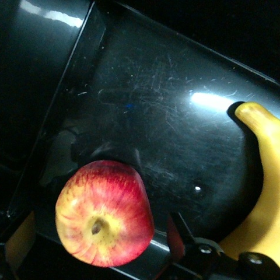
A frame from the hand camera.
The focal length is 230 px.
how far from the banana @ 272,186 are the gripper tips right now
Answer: approximately 13.5 centimeters
